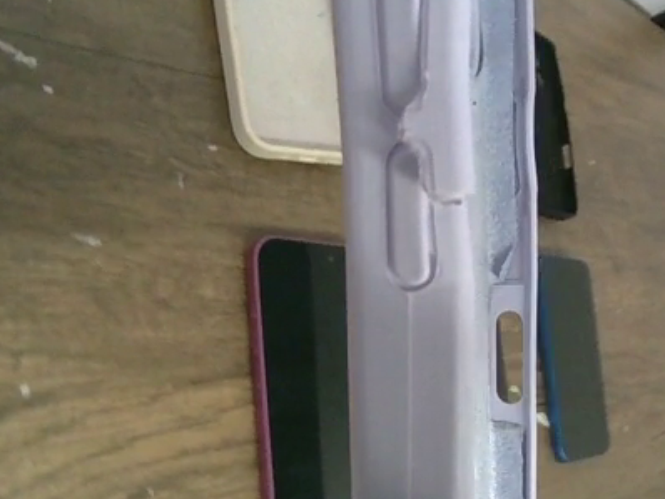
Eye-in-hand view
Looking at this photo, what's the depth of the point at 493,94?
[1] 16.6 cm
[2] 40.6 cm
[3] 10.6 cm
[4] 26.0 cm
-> [3]
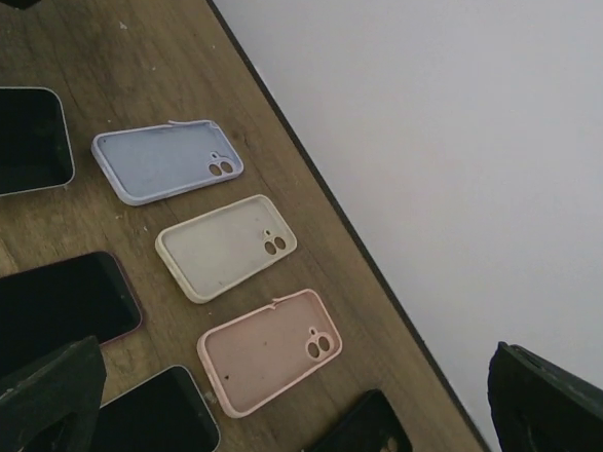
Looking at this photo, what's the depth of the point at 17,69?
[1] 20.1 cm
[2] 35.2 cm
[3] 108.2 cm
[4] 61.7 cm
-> [2]
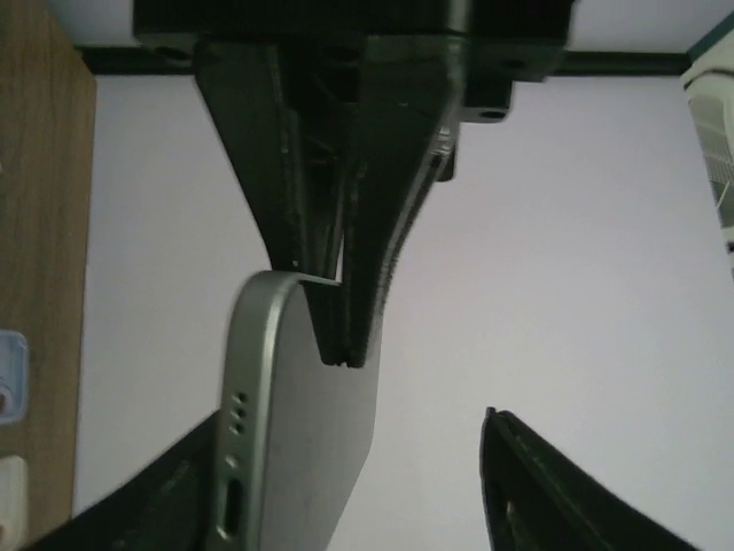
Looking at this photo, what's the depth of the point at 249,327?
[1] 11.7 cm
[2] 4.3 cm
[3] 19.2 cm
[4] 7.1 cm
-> [4]
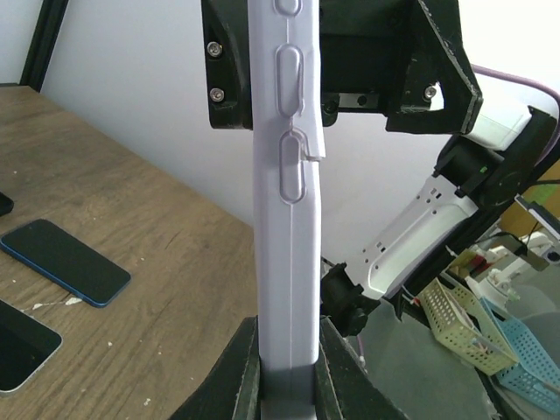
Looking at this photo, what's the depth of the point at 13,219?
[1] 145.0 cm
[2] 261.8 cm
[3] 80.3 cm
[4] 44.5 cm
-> [4]
